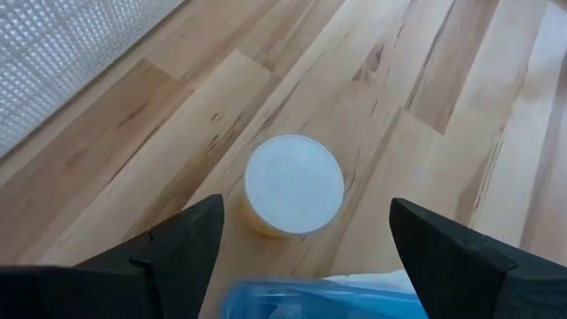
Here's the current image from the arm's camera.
- How broad is the white cap? Reply in plain English.
- The white cap: about 4.4 centimetres.
